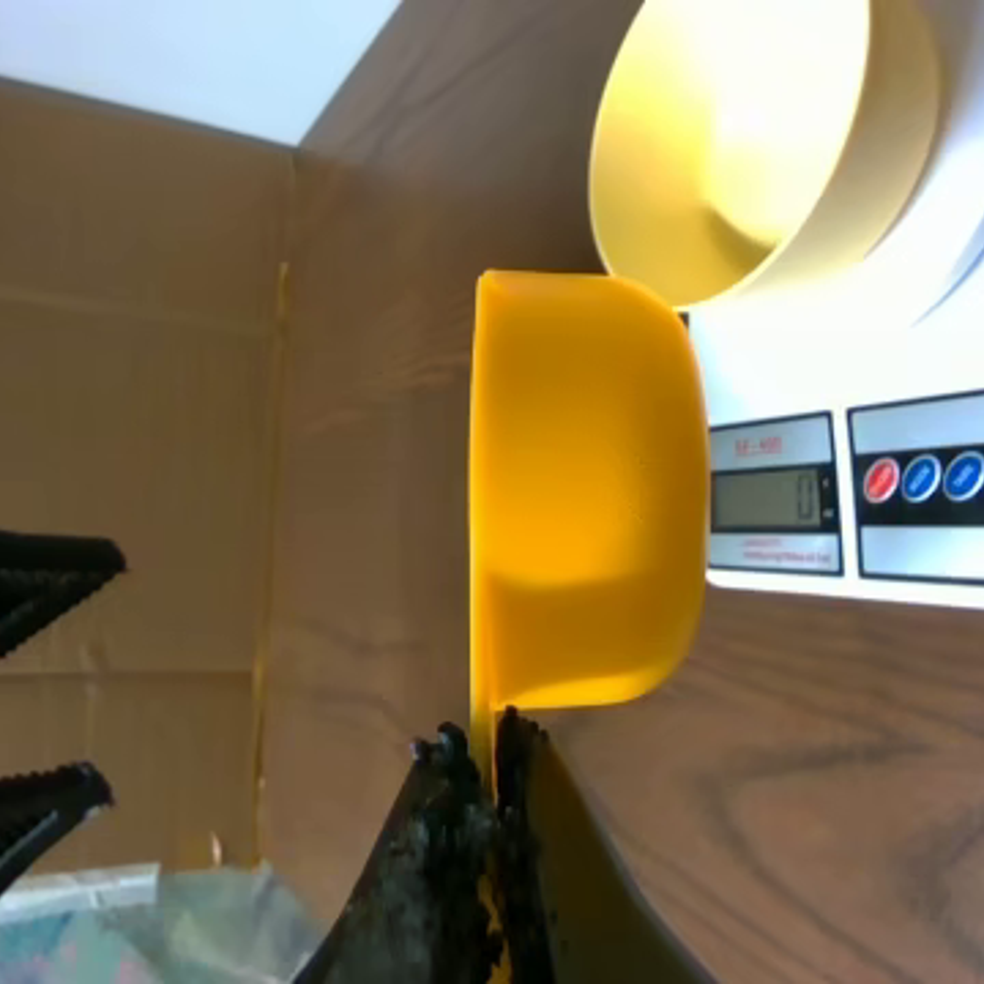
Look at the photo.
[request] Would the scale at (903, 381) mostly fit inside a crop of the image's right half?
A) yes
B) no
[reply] A
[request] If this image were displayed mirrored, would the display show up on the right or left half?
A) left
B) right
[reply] A
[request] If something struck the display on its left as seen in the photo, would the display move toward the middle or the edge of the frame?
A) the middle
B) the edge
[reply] B
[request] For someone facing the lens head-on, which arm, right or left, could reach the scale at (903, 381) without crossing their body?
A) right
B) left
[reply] B
